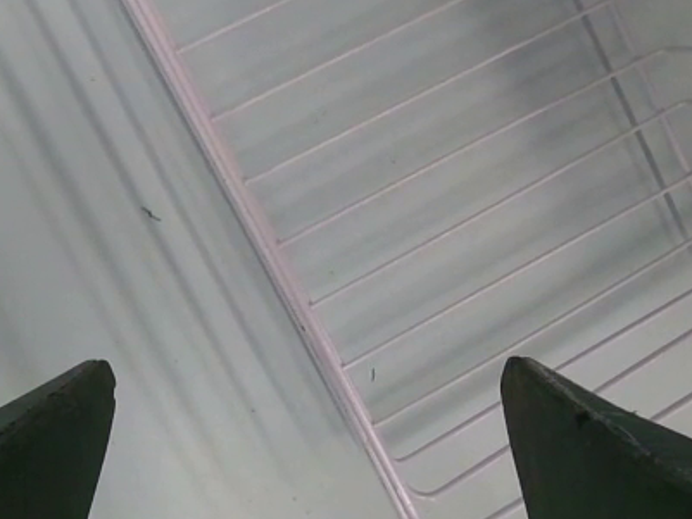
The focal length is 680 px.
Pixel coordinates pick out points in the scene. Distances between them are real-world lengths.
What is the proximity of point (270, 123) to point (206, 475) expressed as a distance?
0.15 meters

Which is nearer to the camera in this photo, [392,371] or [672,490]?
[672,490]

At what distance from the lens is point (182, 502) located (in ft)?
0.92

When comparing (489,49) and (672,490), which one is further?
(489,49)

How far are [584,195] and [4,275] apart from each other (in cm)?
26.4

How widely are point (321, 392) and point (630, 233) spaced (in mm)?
170

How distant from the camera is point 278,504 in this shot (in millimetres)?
289

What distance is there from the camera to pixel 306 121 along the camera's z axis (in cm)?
29.7

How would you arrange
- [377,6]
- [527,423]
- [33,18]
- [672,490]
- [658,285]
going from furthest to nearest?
[658,285]
[377,6]
[33,18]
[527,423]
[672,490]

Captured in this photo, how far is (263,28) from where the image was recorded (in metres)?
0.29

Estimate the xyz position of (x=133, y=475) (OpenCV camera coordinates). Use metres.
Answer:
(-0.091, 0.092, 0.275)

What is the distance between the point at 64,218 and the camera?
10.73 inches

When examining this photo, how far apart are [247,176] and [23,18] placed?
0.11 m

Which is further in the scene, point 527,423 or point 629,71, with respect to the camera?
point 629,71

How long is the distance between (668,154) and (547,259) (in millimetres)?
83

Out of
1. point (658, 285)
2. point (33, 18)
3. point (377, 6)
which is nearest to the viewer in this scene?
point (33, 18)

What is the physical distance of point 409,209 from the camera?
1.006 ft

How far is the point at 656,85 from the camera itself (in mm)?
339

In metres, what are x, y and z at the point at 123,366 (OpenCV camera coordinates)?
(-0.094, 0.045, 0.276)

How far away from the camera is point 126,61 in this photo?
0.921ft

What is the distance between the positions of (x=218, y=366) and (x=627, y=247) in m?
0.20

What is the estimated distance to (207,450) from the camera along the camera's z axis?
0.927 ft

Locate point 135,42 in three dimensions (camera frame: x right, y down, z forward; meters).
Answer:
(-0.089, -0.092, 0.282)
